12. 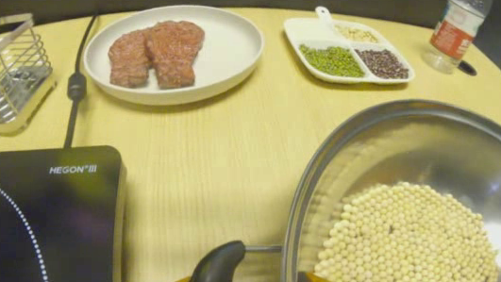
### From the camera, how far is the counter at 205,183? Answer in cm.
24.2 cm.

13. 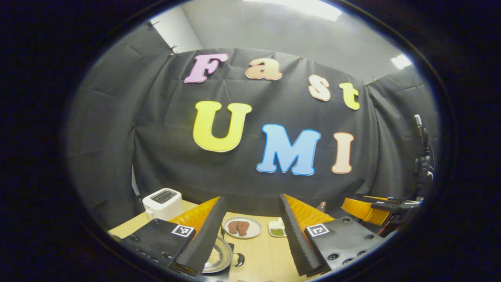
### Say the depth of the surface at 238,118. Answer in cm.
62.4 cm.

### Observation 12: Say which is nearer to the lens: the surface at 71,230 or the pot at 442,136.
The surface at 71,230.

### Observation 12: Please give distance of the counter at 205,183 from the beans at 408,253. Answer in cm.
17.7 cm.

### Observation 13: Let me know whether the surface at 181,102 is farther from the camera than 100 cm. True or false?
False.

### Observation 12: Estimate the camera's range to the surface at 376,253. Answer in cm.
19.4 cm.

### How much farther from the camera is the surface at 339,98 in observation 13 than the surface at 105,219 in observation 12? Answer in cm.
45.8 cm.

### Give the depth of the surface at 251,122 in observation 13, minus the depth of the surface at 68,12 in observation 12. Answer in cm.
22.6 cm.

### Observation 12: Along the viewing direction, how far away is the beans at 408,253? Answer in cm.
19.6 cm.

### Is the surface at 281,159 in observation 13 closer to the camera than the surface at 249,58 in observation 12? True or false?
False.

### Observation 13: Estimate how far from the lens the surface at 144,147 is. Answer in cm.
65.6 cm.

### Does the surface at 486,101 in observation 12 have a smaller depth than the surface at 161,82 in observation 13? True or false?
True.

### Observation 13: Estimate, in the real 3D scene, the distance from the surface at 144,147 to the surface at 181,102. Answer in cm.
46.2 cm.

